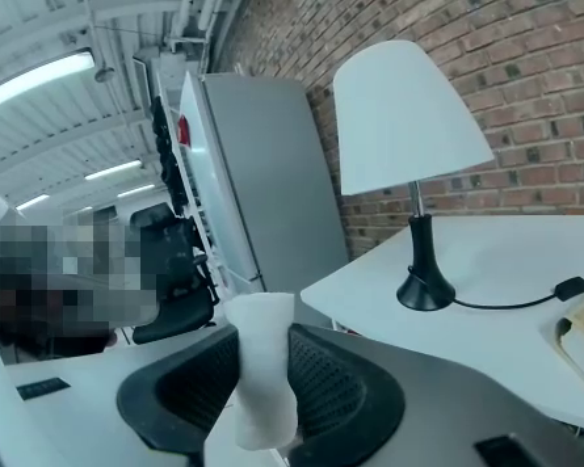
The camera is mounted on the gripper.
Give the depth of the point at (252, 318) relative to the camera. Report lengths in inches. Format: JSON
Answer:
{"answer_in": 4}
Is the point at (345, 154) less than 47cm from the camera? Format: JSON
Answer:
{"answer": true}
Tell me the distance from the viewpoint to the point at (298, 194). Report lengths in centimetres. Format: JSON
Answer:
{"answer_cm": 87}
